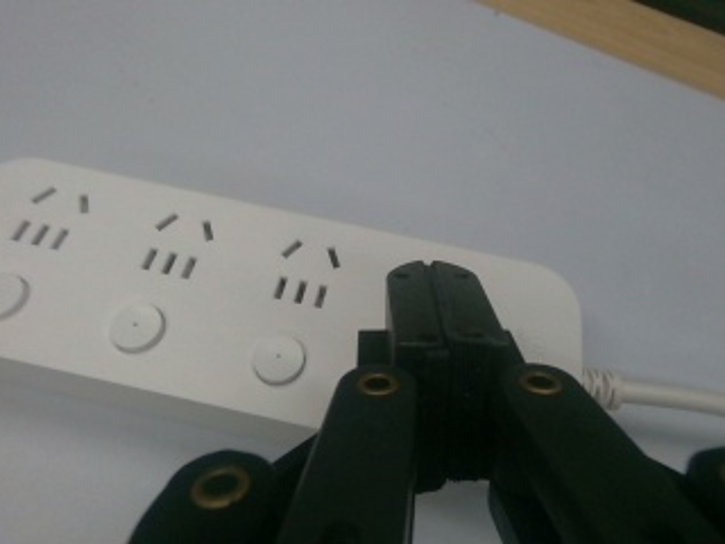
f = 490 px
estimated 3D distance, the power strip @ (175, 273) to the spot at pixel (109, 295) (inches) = 0.8
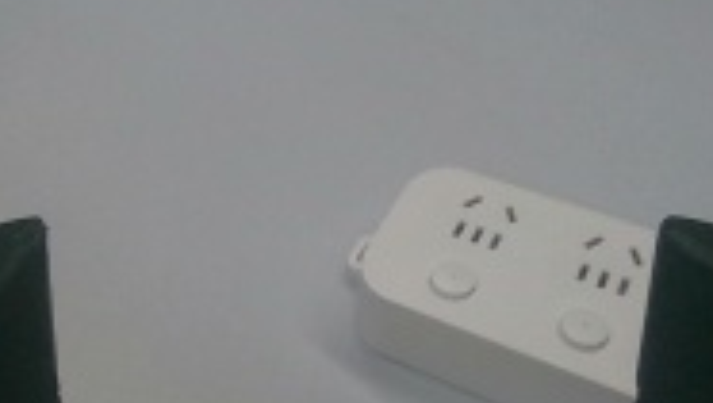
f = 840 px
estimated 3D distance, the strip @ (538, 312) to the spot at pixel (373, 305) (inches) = 2.0
